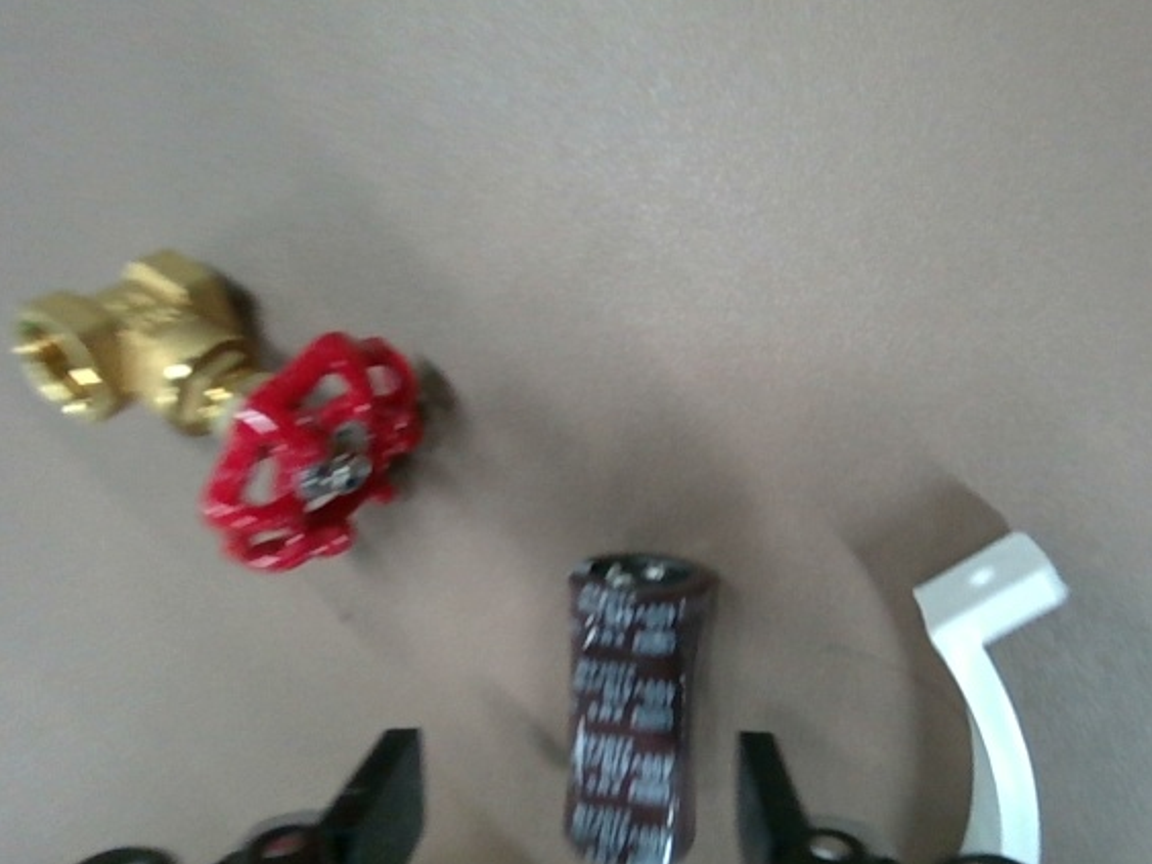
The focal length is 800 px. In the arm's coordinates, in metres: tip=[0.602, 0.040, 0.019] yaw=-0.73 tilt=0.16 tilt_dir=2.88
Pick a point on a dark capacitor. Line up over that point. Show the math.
Dark capacitor: at (637, 740)
Where the gripper would land: (576, 793)
Error right in the image: about 0.013 m
Error up in the image: about 0.013 m
Image right, in the arm's axes = (cos(yaw), sin(yaw)) = (cos(-0.73), sin(-0.73)) = (0.745, -0.667)
Image up, in the arm's axes = (-sin(yaw), cos(yaw)) = (0.667, 0.745)
Move = error right * image right + error up * image up = 0.013 * (0.745, -0.667) + 0.013 * (0.667, 0.745) = (0.018, 0.001) m
Target = tip + move = (0.602, 0.040) + (0.018, 0.001) = (0.620, 0.041) m
Length of the move = sqrt(0.018^2 + 0.001^2) = 0.018 m
Lined up already (within 0.02 m)? 0.018 < 0.02, so yes
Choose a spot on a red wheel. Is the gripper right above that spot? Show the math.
Red wheel: at (301, 443)
Where the gripper would land: (576, 793)
Error right in the image: about -0.044 m
Error up in the image: about 0.075 m
Image right, in the arm's axes = (cos(yaw), sin(yaw)) = (cos(-0.73), sin(-0.73)) = (0.745, -0.667)
Image up, in the arm's axes = (-sin(yaw), cos(yaw)) = (0.667, 0.745)
Move = error right * image right + error up * image up = -0.044 * (0.745, -0.667) + 0.075 * (0.667, 0.745) = (0.017, 0.085) m
Target = tip + move = (0.602, 0.040) + (0.017, 0.085) = (0.619, 0.125) m
Length of the move = sqrt(0.017^2 + 0.085^2) = 0.087 m
Lined up (within 0.02 m)? 0.087 >= 0.02, so no
